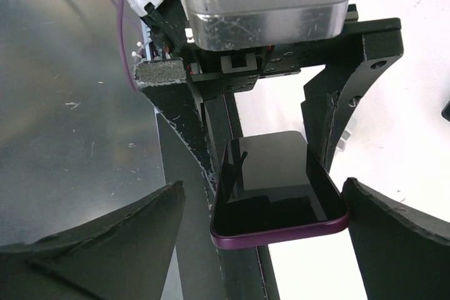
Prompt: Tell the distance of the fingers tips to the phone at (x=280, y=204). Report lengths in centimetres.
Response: Approx. 1.5 centimetres

